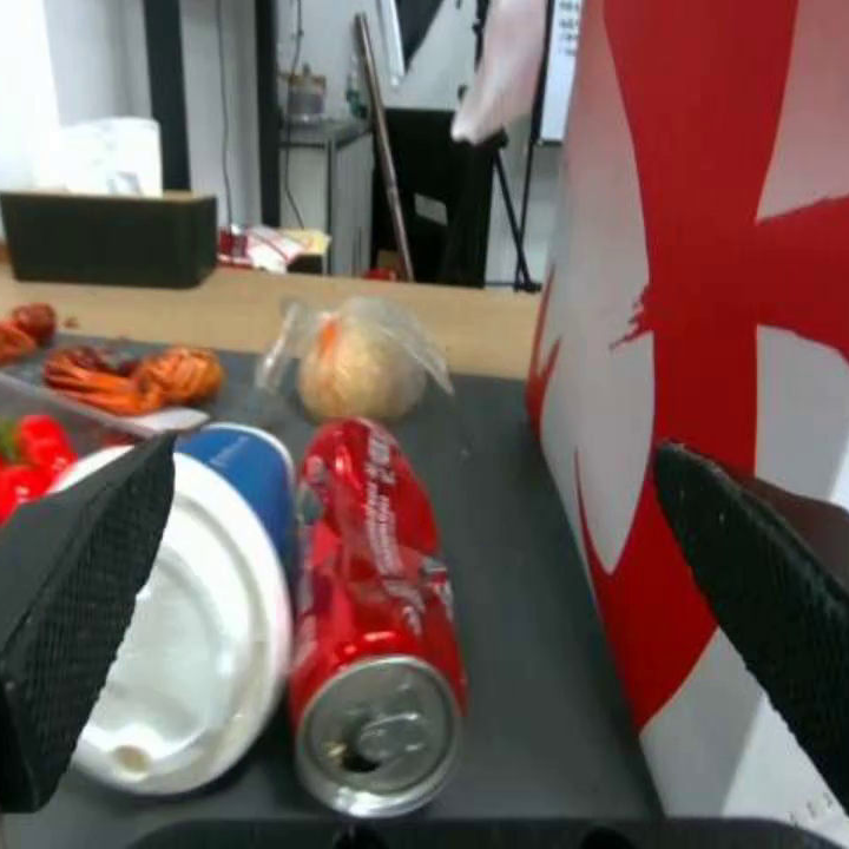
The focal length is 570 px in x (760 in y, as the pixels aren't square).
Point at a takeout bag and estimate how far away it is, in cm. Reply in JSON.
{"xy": [736, 281], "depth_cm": 15.3}
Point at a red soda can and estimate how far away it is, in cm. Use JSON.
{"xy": [379, 682], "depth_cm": 17.2}
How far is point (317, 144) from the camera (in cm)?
172.0
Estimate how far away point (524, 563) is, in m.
0.294
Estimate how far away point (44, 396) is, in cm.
35.7
